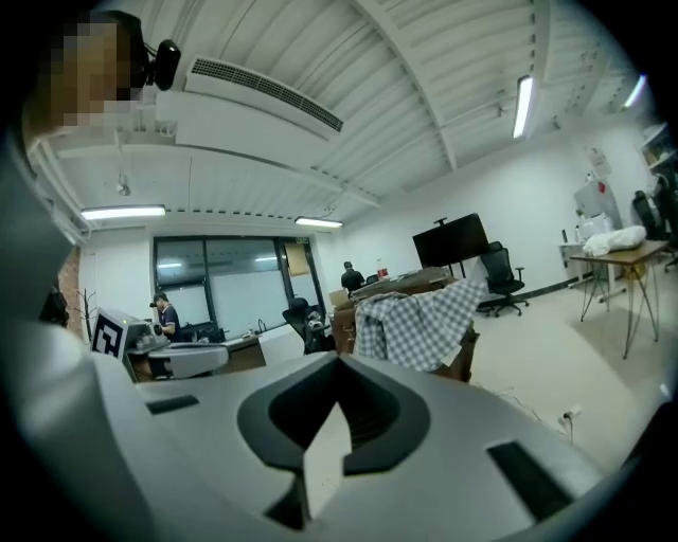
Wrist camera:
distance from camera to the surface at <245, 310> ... 2.88 m.
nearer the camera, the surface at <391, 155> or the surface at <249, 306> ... The surface at <391, 155>.
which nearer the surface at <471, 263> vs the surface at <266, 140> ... The surface at <266, 140>.
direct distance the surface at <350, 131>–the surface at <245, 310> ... 3.51 m.
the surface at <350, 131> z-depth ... 1.67 m.
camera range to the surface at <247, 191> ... 2.26 m.
